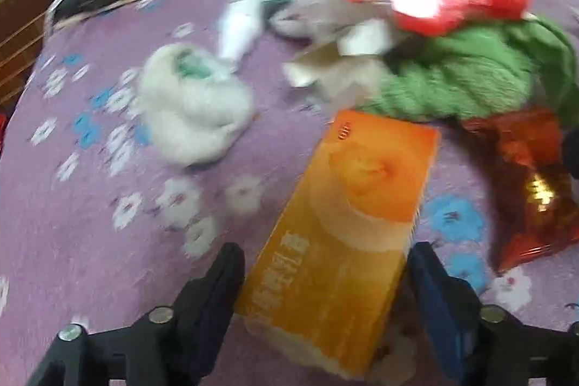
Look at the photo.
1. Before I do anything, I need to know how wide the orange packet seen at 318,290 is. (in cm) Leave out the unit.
4.7
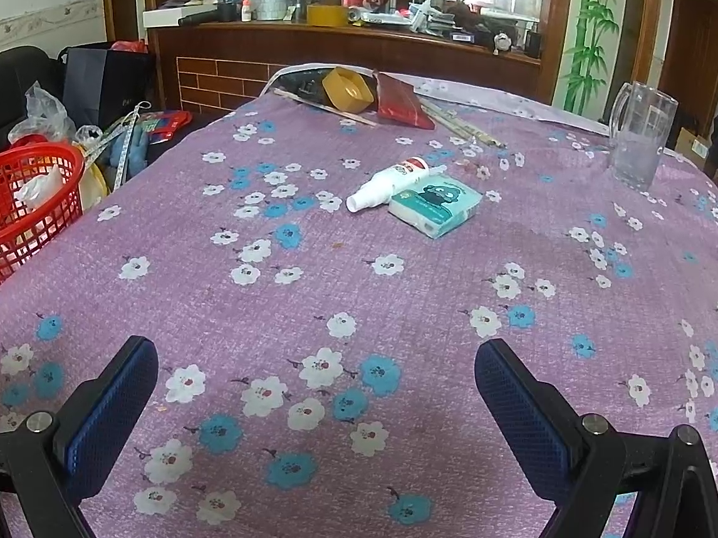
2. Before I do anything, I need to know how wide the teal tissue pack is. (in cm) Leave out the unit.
5.8
